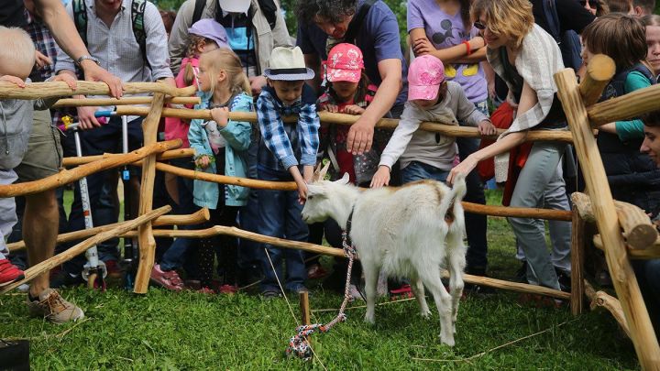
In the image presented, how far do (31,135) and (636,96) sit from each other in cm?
372

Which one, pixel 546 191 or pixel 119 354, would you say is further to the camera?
pixel 546 191

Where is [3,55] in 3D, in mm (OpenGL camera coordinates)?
(-1851, 737, -4461)

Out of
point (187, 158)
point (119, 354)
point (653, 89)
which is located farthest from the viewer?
point (187, 158)

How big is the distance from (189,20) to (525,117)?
3.39m

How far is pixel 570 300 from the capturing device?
5.32m

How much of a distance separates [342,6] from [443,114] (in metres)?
1.10

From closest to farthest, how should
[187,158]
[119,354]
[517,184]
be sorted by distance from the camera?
1. [119,354]
2. [517,184]
3. [187,158]

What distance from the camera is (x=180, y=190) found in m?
6.73

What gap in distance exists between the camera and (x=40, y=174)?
5.22 metres

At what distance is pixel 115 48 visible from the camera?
683cm

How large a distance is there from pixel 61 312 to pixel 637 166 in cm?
400

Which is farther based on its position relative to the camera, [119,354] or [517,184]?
[517,184]

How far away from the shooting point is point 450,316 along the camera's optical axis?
15.4 feet

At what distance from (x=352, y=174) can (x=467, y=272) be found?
1.22 m

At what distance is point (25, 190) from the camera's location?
4.43 meters

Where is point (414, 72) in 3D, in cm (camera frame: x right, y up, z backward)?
(59, 79, -552)

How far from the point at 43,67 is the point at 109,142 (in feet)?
3.06

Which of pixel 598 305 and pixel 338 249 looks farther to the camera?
pixel 338 249

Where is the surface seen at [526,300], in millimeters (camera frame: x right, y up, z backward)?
(1446, -850, -5793)

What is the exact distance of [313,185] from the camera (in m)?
5.37

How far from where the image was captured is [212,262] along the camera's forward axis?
257 inches

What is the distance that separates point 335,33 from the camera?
6027mm
